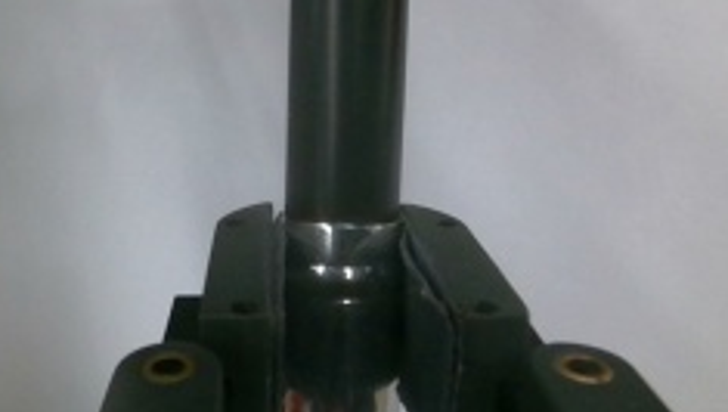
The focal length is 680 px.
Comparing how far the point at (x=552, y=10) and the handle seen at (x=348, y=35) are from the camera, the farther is the point at (x=552, y=10).
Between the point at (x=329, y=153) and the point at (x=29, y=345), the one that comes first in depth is the point at (x=329, y=153).
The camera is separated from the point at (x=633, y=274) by 22cm.
